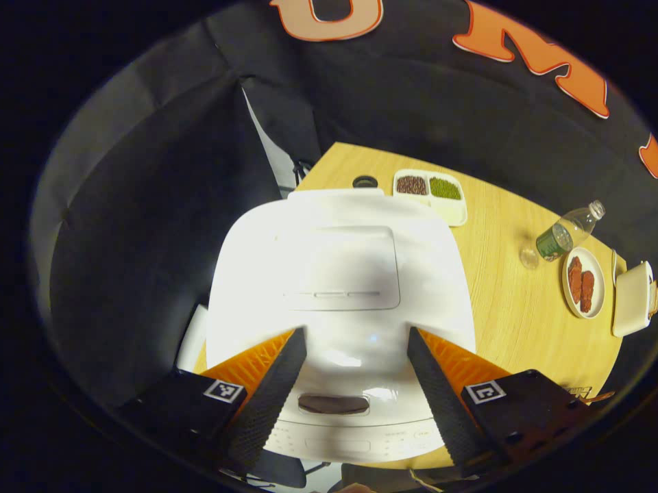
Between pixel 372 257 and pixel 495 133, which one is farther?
pixel 495 133

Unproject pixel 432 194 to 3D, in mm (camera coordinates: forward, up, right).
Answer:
(419, 129, 218)

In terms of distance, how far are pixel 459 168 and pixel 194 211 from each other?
82.8 cm

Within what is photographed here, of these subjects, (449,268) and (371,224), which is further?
(371,224)

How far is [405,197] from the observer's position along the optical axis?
0.415m

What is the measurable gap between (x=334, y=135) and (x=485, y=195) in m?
0.502

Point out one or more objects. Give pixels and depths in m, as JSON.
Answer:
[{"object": "white rounded rice cooker", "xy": [340, 301], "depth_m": 0.159}]

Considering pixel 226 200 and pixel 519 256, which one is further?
pixel 226 200

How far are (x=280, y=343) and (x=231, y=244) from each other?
0.395 feet

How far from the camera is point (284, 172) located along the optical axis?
1.065m

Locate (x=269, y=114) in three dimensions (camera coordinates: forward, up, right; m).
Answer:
(0.663, 0.557, -0.241)

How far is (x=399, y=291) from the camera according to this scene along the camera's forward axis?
6.20 inches

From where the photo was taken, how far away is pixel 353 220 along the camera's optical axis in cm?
19.4

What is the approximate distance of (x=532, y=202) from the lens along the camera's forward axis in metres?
0.378

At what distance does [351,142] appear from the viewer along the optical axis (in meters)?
0.619

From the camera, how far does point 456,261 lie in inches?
6.49

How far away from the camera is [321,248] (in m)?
0.185

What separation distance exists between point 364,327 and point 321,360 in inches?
1.67
